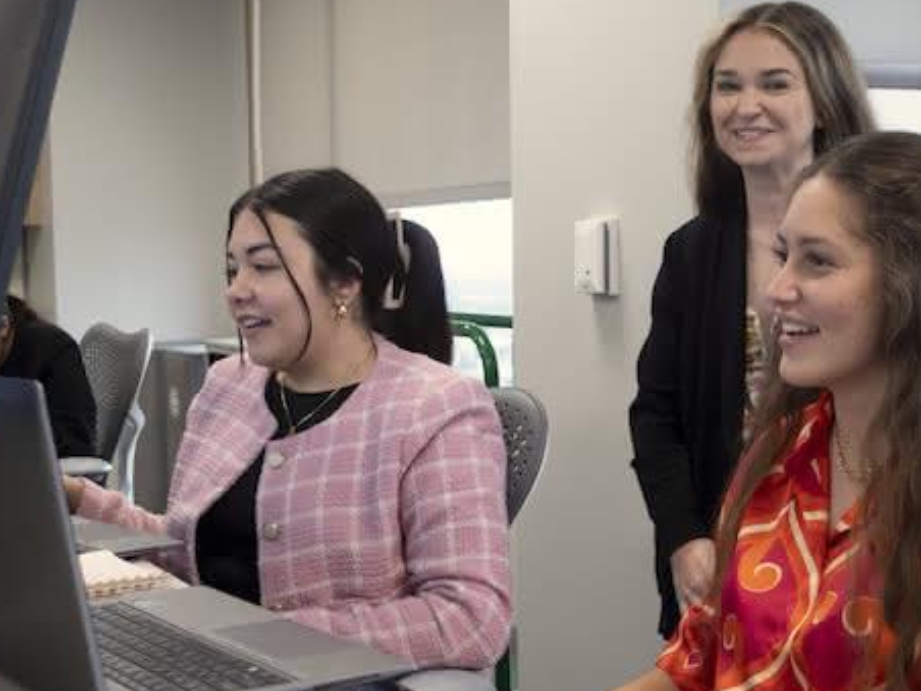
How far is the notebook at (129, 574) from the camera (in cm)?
146.4
